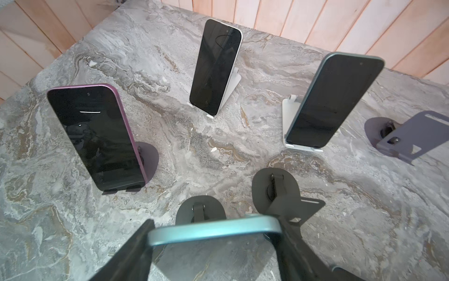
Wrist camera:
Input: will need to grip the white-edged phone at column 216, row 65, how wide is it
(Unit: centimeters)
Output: About 6.9 centimeters.
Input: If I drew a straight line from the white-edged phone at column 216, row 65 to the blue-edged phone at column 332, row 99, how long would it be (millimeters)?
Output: About 189 millimeters.
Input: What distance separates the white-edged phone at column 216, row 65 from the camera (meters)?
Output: About 0.281 meters.
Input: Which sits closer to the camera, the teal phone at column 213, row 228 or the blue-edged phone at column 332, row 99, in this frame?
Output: The teal phone.
